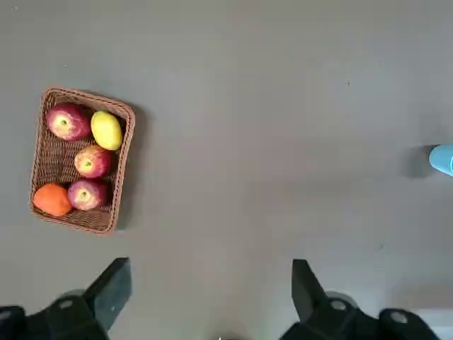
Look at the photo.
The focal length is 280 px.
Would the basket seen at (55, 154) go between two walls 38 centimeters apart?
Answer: yes
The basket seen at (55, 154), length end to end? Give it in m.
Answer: 0.300 meters
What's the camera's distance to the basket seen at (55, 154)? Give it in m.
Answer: 0.626 meters
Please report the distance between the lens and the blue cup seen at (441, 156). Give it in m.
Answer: 0.575 meters
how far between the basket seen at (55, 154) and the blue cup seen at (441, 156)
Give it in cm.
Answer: 84.9 centimeters
